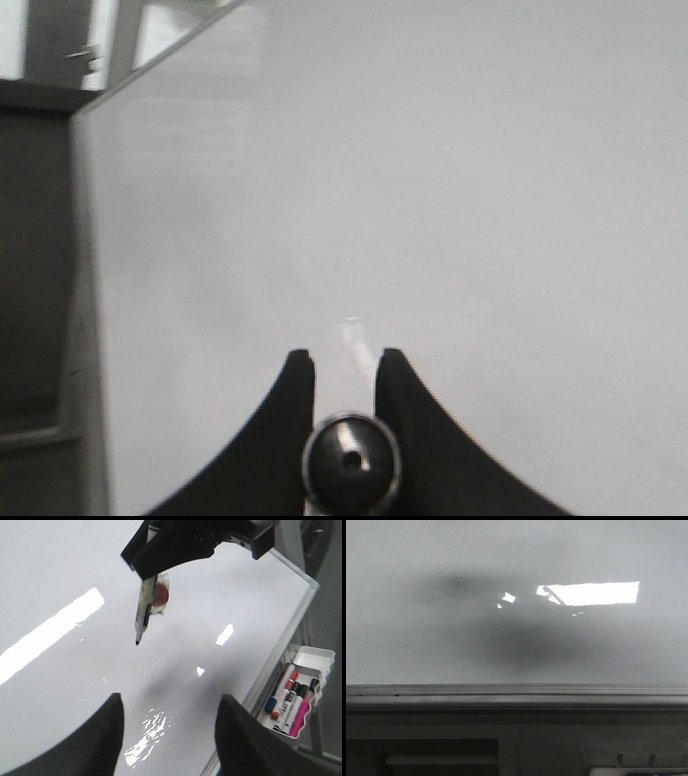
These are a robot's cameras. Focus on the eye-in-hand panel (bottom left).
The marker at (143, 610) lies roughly one hundred sixty millimetres from the fingertips.
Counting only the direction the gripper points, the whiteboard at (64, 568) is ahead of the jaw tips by three hundred nineteen millimetres.
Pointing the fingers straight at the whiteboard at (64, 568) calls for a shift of one hundred fifty-seven millimetres to the left and twenty-nine millimetres up.
